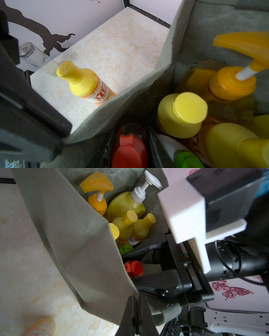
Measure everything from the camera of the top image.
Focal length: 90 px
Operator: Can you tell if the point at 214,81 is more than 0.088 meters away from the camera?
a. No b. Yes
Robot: b.
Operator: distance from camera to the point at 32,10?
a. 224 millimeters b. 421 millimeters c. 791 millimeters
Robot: b.
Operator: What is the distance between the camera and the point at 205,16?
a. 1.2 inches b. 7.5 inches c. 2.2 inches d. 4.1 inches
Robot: d.
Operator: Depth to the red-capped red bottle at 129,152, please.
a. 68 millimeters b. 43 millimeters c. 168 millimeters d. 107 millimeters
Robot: a.
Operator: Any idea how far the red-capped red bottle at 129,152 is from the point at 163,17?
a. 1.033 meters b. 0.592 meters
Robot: b.
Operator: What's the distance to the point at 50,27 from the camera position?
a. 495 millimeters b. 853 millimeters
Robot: a.
